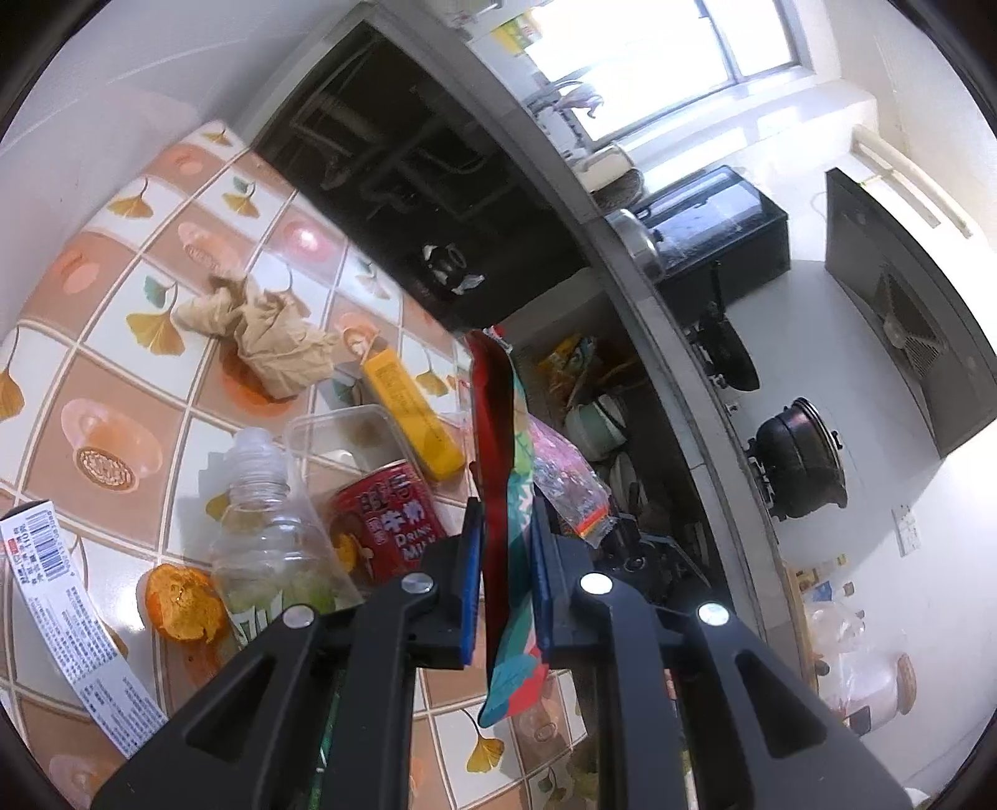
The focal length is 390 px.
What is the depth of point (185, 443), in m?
0.203
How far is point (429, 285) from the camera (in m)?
1.145
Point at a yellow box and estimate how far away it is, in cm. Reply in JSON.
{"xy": [392, 384], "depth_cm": 29.1}
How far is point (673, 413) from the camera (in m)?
0.791
